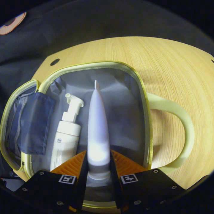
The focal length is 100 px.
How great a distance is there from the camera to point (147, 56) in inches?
9.65

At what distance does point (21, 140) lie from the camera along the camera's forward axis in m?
0.120

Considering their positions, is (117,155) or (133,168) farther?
(117,155)

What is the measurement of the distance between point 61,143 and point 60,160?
0.038 metres

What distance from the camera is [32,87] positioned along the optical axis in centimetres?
22.1

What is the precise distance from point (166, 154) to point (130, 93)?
6.29 inches

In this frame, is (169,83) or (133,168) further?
(169,83)

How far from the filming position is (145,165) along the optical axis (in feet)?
0.307

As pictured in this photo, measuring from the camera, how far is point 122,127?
0.173 metres

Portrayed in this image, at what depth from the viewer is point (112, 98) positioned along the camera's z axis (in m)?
0.200

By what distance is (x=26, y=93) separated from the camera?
234 mm

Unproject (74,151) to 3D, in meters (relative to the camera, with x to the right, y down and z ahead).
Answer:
(-0.056, 0.091, 0.149)

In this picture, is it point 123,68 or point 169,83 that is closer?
point 123,68

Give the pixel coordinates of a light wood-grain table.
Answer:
(187, 68)

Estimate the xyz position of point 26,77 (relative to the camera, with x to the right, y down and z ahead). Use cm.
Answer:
(-59.5, -26.7, 50.3)

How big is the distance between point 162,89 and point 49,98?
25.6cm

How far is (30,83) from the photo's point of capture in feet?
0.691

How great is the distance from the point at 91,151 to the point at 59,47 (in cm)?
54.1
